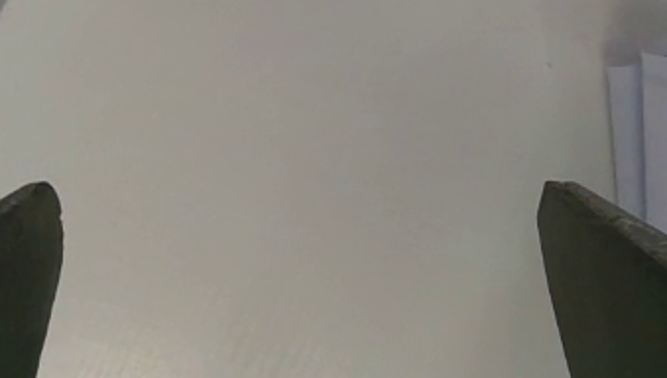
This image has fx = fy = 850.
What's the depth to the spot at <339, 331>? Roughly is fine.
30cm
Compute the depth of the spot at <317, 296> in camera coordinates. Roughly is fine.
30cm
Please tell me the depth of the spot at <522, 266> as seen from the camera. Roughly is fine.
31cm
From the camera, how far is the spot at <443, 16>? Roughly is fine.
29cm
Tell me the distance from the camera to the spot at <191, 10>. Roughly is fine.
27cm
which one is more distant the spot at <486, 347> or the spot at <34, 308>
the spot at <486, 347>
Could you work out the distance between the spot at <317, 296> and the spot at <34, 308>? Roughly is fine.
17cm
